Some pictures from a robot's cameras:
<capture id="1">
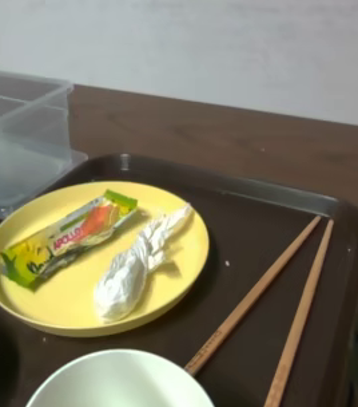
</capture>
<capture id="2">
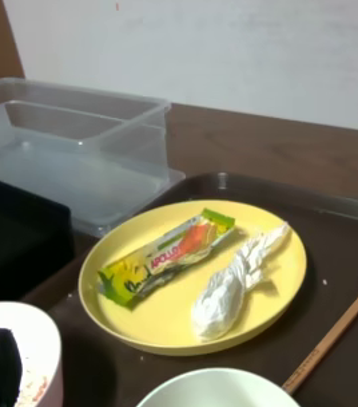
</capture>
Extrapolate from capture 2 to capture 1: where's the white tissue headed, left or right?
Left.
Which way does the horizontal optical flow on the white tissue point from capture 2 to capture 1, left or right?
Left.
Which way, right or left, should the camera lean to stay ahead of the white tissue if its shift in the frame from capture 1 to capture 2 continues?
Right.
